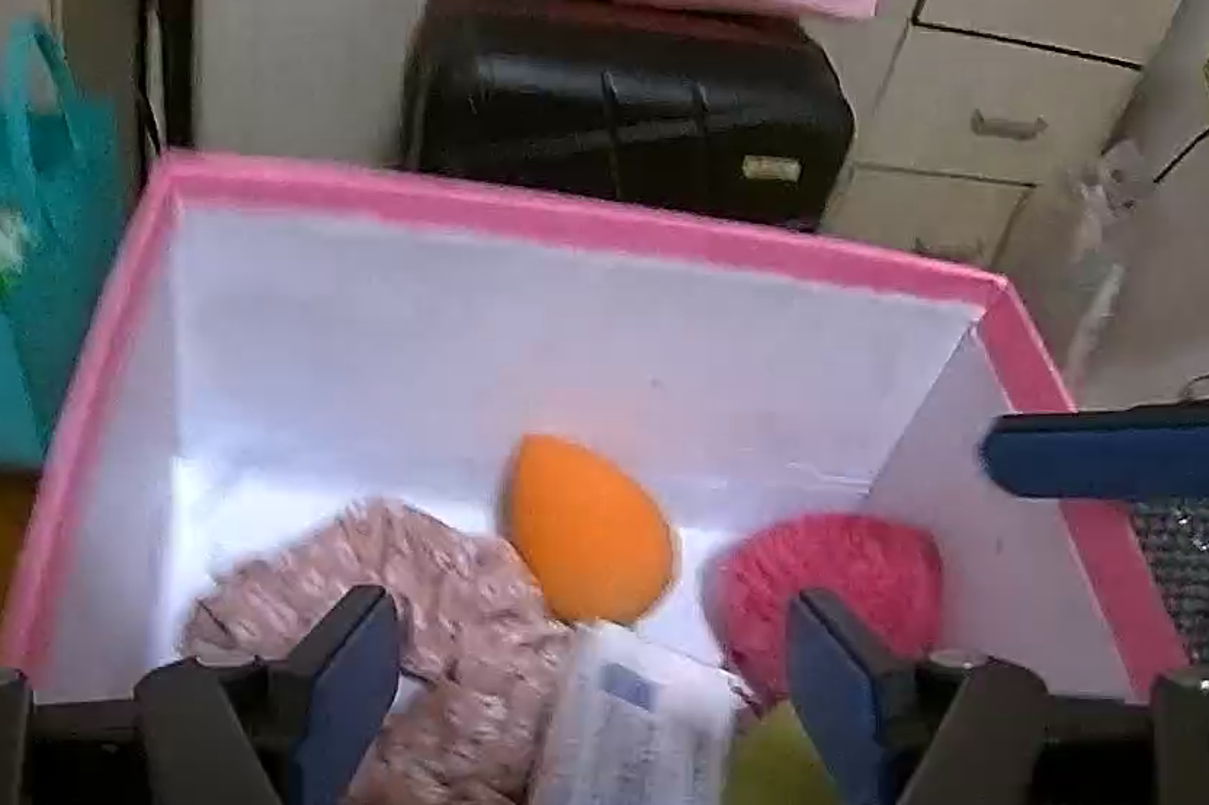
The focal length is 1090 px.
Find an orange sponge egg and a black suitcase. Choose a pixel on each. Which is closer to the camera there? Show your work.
Orange sponge egg: at (590, 528), depth: about 27.2 cm
Black suitcase: at (627, 99), depth: about 80.2 cm
Compare the depths: 27.2 < 80.2
Closer to the camera: orange sponge egg
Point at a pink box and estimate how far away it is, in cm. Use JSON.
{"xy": [568, 218], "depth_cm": 24.0}
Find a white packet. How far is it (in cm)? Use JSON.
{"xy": [641, 789], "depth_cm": 22.6}
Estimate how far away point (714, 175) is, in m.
0.852
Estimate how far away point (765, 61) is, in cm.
84.7
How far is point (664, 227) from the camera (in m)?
0.245
